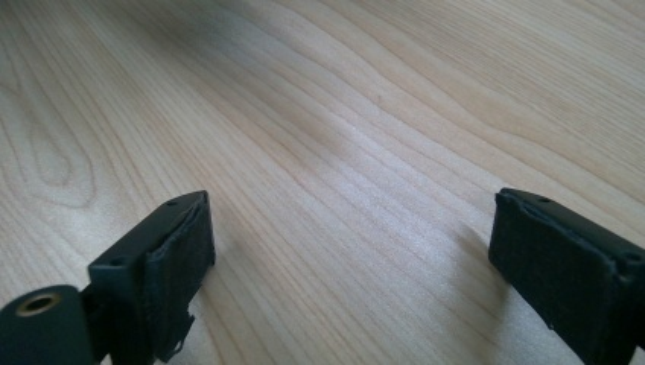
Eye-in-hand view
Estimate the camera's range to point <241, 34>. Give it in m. 0.147 m.
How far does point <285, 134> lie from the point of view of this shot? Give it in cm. 12.1 cm.
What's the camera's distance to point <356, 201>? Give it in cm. 10.8 cm.
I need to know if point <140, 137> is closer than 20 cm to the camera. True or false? True.
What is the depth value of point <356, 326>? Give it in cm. 9.1 cm.
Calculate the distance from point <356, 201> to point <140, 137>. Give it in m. 0.081 m.
